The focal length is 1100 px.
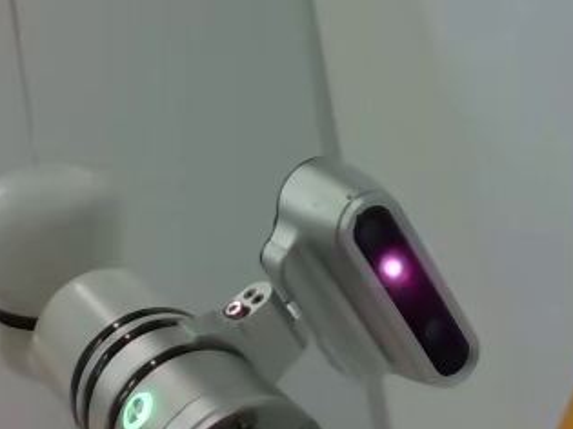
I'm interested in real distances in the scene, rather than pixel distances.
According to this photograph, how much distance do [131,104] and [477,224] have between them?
59.9cm

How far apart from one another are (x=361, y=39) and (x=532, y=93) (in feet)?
1.235

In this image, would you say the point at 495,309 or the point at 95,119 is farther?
the point at 95,119

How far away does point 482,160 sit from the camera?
89.1 cm

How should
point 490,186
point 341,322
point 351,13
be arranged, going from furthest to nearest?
point 351,13 > point 490,186 > point 341,322

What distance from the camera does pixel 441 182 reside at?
0.986 meters

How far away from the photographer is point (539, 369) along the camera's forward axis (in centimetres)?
84.3

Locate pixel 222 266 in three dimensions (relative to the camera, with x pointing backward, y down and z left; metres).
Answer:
(-1.350, 0.063, 0.078)

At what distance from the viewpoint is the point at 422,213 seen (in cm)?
103.8

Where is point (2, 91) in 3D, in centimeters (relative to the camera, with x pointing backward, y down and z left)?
(-138.7, -15.2, 35.0)

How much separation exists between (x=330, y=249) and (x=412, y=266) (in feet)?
0.090

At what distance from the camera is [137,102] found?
1.380 metres

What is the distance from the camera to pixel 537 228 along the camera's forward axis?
32.06 inches

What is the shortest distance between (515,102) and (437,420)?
1.292 ft

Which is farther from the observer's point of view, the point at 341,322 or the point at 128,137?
the point at 128,137

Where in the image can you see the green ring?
(139, 411)

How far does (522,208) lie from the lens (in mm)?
833

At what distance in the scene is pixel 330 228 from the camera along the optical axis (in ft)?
1.137
